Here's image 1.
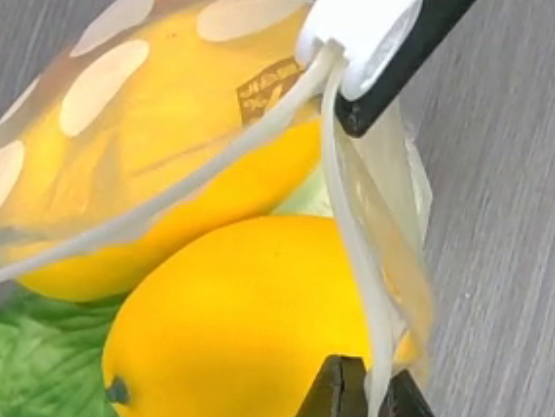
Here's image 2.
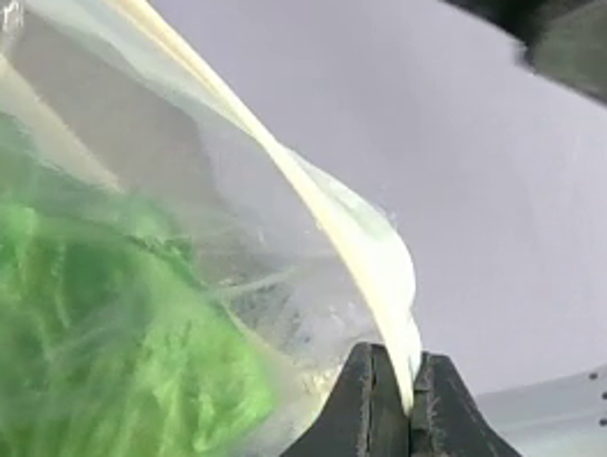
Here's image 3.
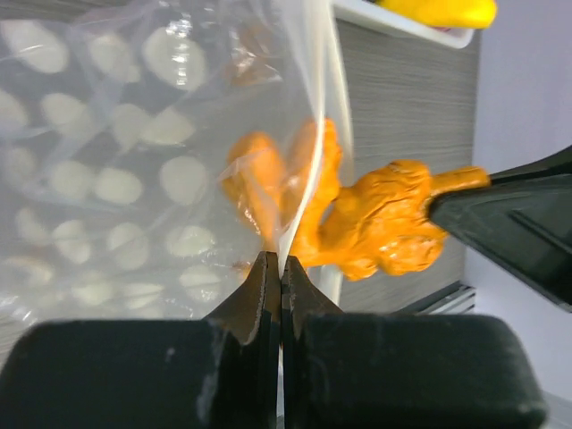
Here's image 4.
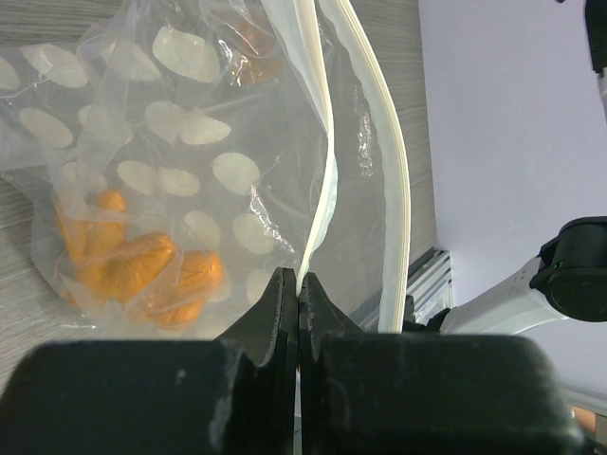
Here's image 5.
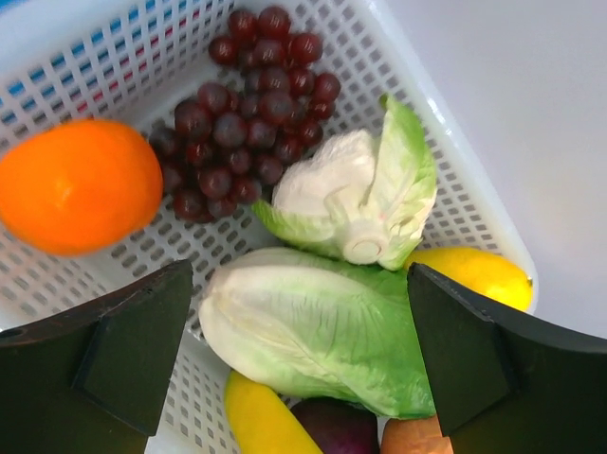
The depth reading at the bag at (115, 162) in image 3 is 319 mm.
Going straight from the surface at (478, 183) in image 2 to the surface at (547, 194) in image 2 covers 68 mm.
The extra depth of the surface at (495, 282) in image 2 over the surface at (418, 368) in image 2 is 778 mm.
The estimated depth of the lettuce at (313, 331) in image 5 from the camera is 216 mm.
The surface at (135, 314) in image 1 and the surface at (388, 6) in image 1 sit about 108 mm from each other.
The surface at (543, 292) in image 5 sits 347 mm from the camera.
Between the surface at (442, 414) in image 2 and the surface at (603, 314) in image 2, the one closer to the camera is the surface at (442, 414) in image 2.
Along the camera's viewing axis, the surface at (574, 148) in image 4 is 655 mm out.
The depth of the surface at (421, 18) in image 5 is 228 mm.
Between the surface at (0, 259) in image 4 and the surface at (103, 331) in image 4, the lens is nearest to the surface at (0, 259) in image 4.
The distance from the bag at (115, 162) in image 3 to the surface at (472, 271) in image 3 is 823 mm.
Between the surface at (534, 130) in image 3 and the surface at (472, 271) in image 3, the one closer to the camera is the surface at (534, 130) in image 3.
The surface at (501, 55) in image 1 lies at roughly 357 mm from the camera.
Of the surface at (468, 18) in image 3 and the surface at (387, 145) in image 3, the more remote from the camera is the surface at (387, 145) in image 3.
